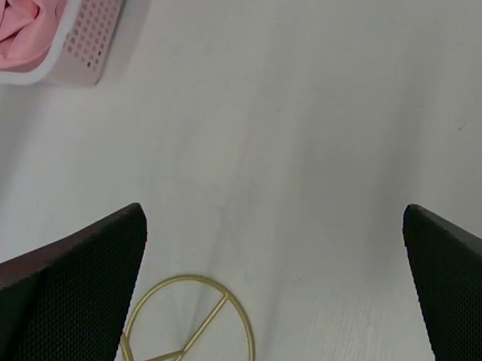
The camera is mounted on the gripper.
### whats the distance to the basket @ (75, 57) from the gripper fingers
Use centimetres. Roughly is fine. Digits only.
43

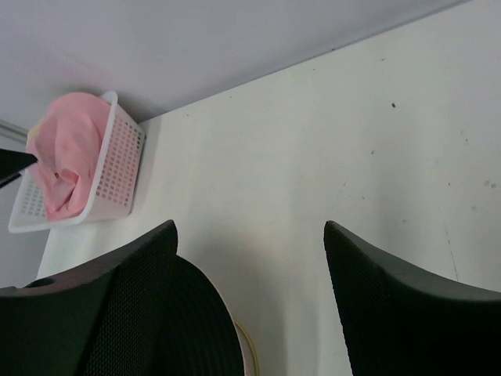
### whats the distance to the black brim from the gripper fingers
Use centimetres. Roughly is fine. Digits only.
16

